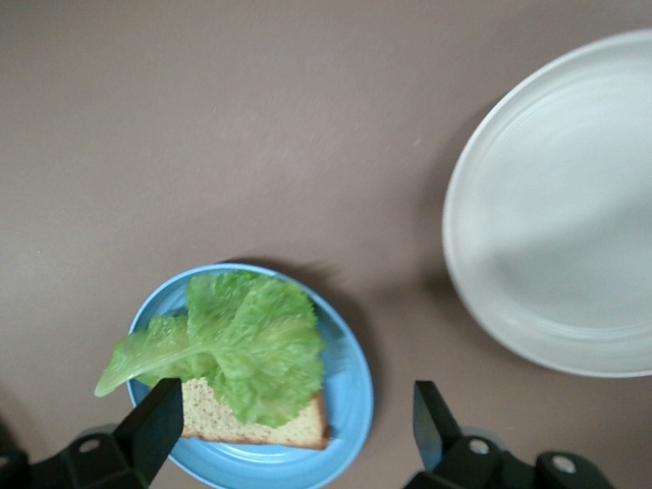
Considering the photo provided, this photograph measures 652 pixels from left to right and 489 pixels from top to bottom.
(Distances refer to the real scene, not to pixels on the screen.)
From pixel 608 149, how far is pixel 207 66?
0.270m

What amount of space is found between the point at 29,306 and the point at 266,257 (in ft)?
0.784

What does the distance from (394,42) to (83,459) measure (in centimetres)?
26.3

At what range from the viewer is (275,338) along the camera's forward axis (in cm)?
27.2

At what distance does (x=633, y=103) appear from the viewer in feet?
0.748

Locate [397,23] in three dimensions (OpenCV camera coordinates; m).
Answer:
(0.044, -0.142, 0.250)

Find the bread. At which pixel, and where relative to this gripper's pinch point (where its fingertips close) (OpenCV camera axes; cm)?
(229,428), offset (-6.9, 8.7, 15.1)

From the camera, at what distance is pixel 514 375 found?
0.284 m

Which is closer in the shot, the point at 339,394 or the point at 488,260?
the point at 488,260

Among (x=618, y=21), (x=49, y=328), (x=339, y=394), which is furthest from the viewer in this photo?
(x=49, y=328)

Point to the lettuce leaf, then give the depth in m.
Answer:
(235,341), 0.273 m

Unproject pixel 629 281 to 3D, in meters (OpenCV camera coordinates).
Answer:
(0.192, 0.023, 0.250)

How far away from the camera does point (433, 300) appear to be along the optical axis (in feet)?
0.929

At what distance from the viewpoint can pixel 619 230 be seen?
0.806 ft

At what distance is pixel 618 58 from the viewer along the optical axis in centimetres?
21.6

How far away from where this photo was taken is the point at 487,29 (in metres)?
0.241

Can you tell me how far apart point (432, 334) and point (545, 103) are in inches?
6.65

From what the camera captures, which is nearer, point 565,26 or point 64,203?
point 565,26

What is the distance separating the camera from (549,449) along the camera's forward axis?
0.975 ft
